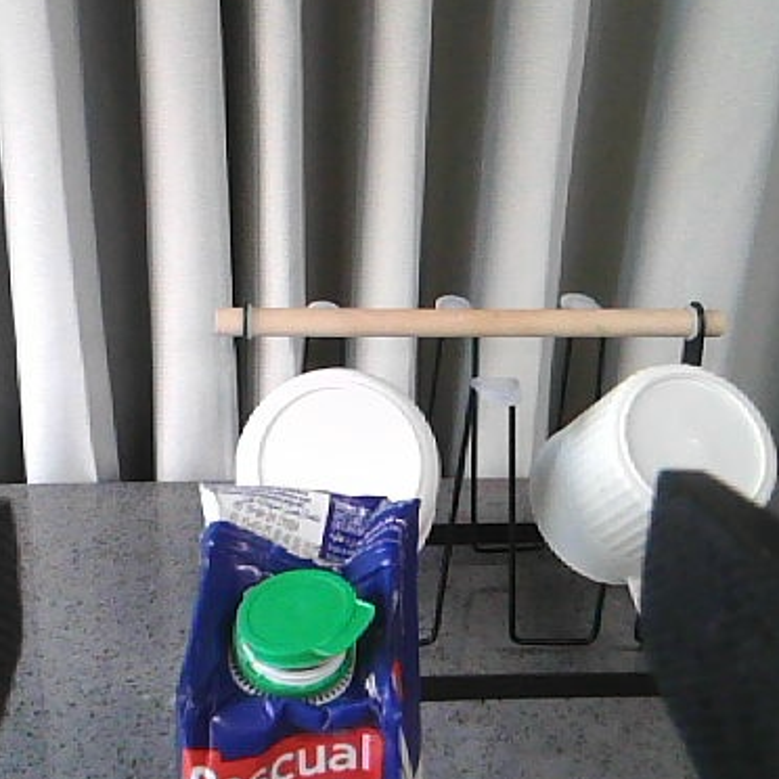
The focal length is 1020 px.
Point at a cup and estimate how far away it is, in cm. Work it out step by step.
Position in the image: (671, 415)
Opposite edges: (554, 552), (747, 397)
Span in pixels = sqrt((747 - 554)^2 + (552 - 397)^2) = 248 px
Real span: about 11.9 cm
Depth = focal length * real span / span in pixels = 1020 * 11.9 / 248 = 48.9 cm
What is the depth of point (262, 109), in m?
0.59
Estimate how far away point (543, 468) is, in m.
0.51
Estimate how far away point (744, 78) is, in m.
0.58
